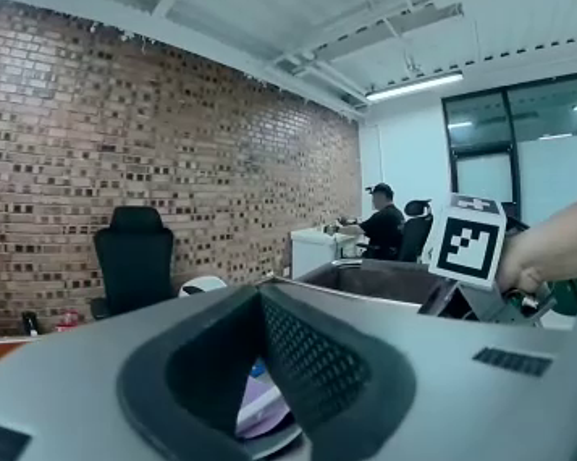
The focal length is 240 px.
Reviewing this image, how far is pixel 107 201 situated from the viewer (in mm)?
1649

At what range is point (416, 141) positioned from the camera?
14.497 feet

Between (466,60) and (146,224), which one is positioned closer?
(146,224)

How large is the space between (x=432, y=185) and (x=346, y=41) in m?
3.225

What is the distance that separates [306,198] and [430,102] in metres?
3.334

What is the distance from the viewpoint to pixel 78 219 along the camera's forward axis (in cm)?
149.7

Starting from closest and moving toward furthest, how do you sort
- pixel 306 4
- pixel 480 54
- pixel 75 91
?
pixel 75 91 < pixel 306 4 < pixel 480 54

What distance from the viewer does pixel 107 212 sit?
65.23 inches

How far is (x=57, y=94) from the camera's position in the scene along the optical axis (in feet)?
3.946

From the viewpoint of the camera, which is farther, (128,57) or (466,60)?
(466,60)

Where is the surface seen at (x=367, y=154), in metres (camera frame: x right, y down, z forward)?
(1.715, -1.553, 4.909)

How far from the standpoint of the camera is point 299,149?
11.246 feet

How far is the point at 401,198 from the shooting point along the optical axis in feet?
15.662

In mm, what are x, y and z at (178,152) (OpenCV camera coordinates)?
(-1040, -700, 2064)

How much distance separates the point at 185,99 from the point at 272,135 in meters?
1.272

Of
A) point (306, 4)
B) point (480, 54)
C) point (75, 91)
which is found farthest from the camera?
point (480, 54)

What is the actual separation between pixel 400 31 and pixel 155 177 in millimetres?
3229

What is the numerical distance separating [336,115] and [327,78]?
1.054m

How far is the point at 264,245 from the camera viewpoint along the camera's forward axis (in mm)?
3059

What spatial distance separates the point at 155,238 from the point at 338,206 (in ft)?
10.819

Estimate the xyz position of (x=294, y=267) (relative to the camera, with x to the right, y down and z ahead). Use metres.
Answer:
(0.093, 0.530, 3.551)

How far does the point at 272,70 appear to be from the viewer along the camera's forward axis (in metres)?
2.810

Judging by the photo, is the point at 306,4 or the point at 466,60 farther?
the point at 466,60
